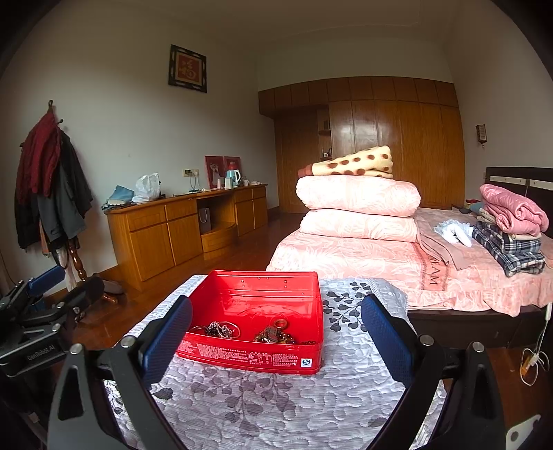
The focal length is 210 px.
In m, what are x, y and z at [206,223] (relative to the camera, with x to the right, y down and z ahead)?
(-0.735, -0.136, 2.159)

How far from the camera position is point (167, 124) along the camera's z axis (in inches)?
76.80

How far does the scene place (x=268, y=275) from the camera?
48.0cm

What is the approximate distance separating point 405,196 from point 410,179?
8.545 ft

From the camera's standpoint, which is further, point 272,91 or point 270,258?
point 272,91

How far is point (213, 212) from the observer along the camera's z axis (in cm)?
249.1

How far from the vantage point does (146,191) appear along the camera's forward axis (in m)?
1.533

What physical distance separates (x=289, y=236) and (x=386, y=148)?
0.708 m

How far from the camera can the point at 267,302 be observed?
0.469 m

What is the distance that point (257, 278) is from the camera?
19.09 inches

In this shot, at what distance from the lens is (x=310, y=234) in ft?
3.729

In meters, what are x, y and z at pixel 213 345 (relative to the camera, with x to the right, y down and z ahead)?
(-0.092, 0.160, 0.272)

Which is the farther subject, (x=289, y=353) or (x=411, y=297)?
(x=411, y=297)

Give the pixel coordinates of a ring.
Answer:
(280, 325)

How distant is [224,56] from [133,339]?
12.867 feet

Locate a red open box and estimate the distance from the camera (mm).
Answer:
(256, 357), 267 mm

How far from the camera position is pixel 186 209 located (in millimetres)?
1849

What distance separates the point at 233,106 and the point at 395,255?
3.266 m

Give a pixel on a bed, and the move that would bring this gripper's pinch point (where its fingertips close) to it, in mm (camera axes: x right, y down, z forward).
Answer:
(380, 263), offset (430, 77, 671)

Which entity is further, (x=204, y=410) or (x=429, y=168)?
(x=429, y=168)
